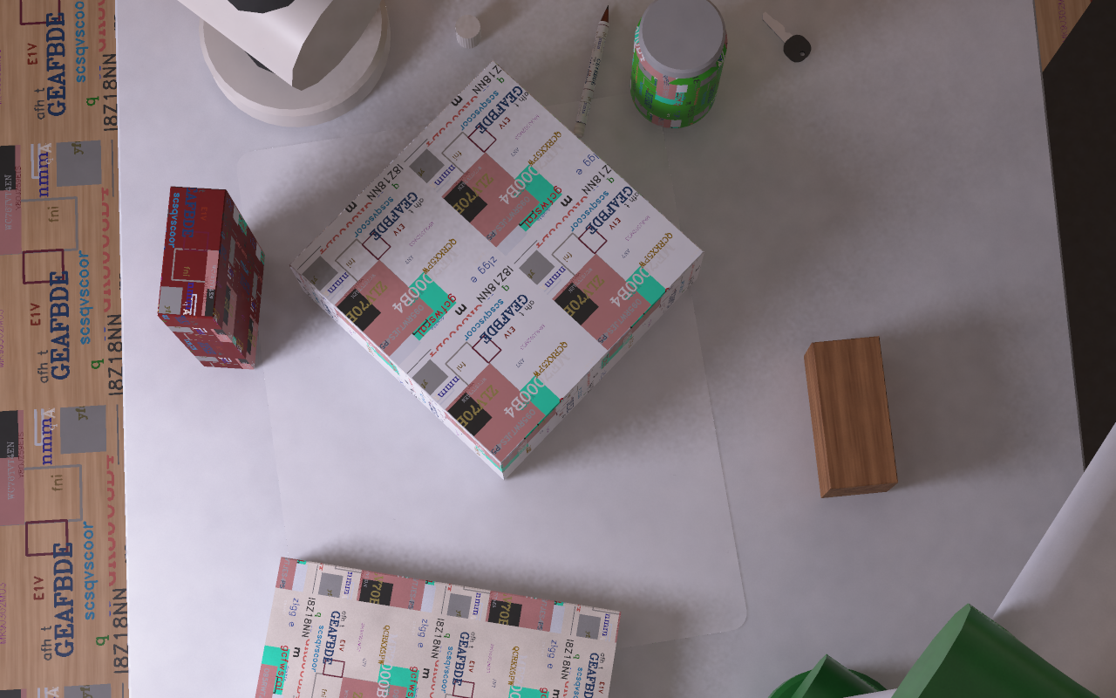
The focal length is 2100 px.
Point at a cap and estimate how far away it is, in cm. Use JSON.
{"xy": [468, 31], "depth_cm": 155.9}
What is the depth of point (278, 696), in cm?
145.2
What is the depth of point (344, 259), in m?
1.462
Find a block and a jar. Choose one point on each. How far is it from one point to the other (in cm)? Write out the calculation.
Block: at (850, 417), depth ≈ 147.1 cm
Jar: at (677, 61), depth ≈ 144.3 cm
Difference across the image ≈ 27.5 cm
Depth difference = 147.1 − 144.3 = 2.8 cm
Distance = √(difference across the image² + depth difference²) = √(27.5² + 2.8²) = 27.6 cm
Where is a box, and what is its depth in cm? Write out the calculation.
Position in the image: (498, 269)
Edges: (390, 163), (608, 371)
Apparent size = √((608 − 390)² + (371 − 163)²) = 301 px
True size ≈ 21.2 cm
Distance from the camera = focal length × true size / apparent size = 2100 × 21.2 / 301 = 147.9 cm
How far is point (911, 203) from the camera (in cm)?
155.6
